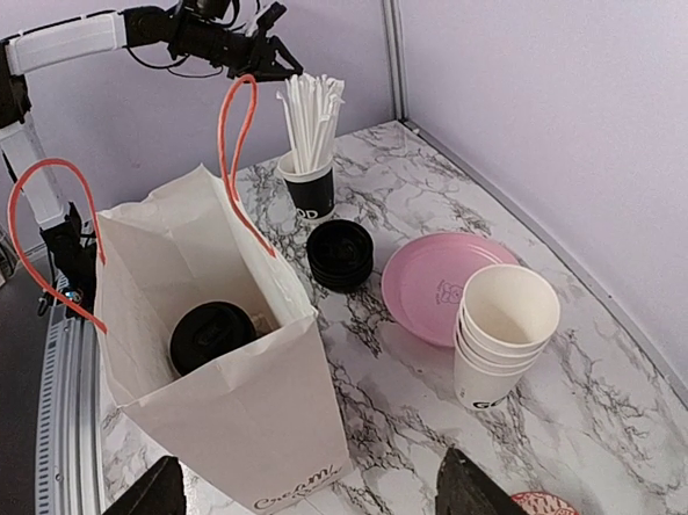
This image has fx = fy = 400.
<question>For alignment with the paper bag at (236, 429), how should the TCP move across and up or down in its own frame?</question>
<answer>4.4 cm to the left; 9.6 cm down</answer>
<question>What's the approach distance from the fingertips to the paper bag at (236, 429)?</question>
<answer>10.3 cm</answer>
